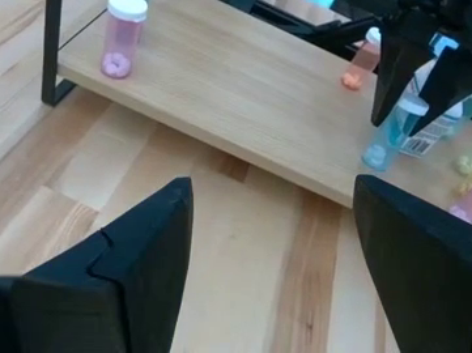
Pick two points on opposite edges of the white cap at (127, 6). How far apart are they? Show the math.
Physical size ≈ 2.5 cm
Edges: (109, 4), (146, 9)
Size in the image = √((146 - 109)² + (9 - 4)²) = 37 px
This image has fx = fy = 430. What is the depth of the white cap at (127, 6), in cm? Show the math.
Distance = focal length · physical size / size in the image = 430 · 2.5 / 37 = 29.1 cm
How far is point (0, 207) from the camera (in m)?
0.270
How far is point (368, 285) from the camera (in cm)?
32.5
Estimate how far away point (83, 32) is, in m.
0.345
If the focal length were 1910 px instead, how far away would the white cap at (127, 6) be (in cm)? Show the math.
Distance = focal length · physical size / size in the image = 1910 · 2.5 / 37 = 129.1 cm
